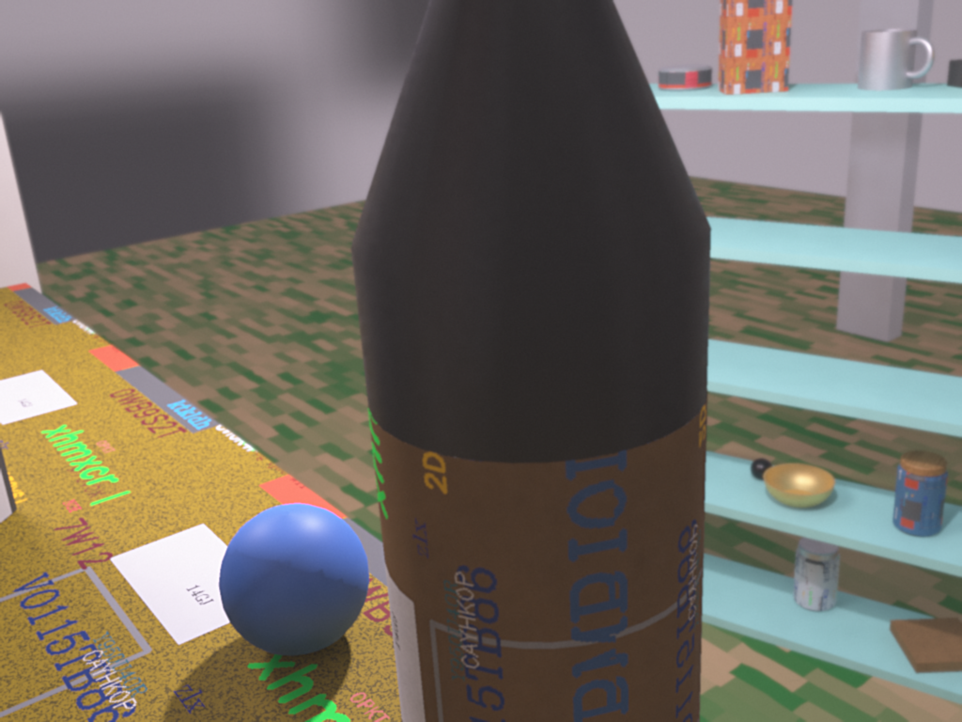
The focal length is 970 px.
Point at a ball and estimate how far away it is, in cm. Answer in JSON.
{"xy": [293, 579], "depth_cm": 34.7}
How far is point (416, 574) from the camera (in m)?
0.209
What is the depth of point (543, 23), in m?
0.175
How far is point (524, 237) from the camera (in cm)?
17.3
